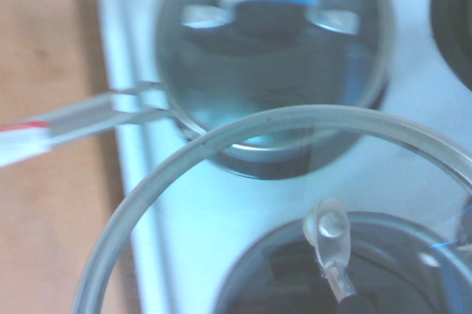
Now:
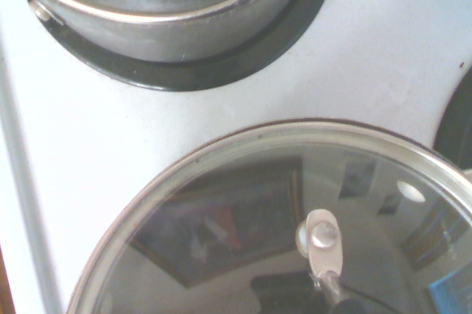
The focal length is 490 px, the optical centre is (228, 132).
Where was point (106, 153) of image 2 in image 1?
[215, 222]
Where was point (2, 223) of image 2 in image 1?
[143, 269]
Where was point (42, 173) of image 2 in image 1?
[171, 234]
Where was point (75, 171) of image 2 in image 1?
[193, 234]
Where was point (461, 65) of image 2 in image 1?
out of view
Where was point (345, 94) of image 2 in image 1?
[392, 185]
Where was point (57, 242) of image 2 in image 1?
[179, 285]
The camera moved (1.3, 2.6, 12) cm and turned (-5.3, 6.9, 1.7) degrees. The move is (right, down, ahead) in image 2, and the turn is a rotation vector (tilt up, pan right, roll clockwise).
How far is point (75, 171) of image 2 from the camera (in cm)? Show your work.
In image 1: (193, 234)
Lens distortion: small
Without the rotation = (193, 234) rotated by (5.3, -6.9, -1.7) degrees = (136, 191)
Disparity in x = 136 − 75 = 61 px
Pixels from centre = 136 − 228 = -92 px
Depth = (focal length × move right − pixels from centre × move ahead) ÷ disparity = (490 × 1.3 − (-92) × 12) ÷ 61 = (637 − (-1104)) ÷ 61 = 1741 ÷ 61 = 28.5 cm
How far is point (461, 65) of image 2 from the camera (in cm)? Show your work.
In image 1: out of view, so can't triangulate
Estimated depth ≈ 31.3 cm
